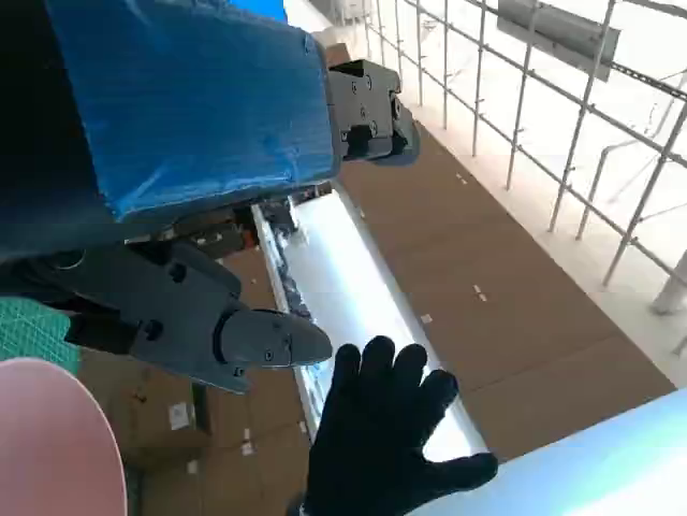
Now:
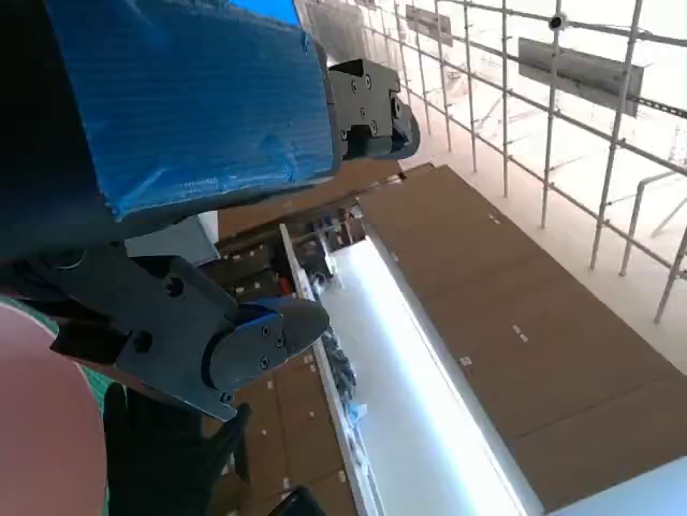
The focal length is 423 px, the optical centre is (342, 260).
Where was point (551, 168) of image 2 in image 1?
[520, 129]
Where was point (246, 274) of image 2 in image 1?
[207, 225]
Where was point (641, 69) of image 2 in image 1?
[617, 32]
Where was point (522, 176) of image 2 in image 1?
[491, 136]
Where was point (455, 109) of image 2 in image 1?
[429, 61]
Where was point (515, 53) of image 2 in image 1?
[495, 5]
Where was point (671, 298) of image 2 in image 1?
[620, 263]
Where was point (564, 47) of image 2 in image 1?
[544, 3]
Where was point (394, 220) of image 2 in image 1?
[362, 175]
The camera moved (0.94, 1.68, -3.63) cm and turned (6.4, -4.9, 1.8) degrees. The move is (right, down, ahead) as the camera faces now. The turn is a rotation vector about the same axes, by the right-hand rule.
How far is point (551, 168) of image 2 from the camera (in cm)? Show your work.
Match in image 1: (520, 129)
Lens distortion: small
With the camera's turn undone = (520, 129) rotated by (-6.4, 4.9, -1.8) degrees = (555, 169)
Shift in x = 555 - 551 = 4 px, too small to triangulate
Depth: about 318.8 cm
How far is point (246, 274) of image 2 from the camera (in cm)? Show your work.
Match in image 1: (207, 225)
Lens distortion: small
With the camera's turn undone = (207, 225) rotated by (-6.4, 4.9, -1.8) degrees = (246, 276)
Shift in y = 276 - 274 = 2 px, too small to triangulate
Depth: about 310.6 cm
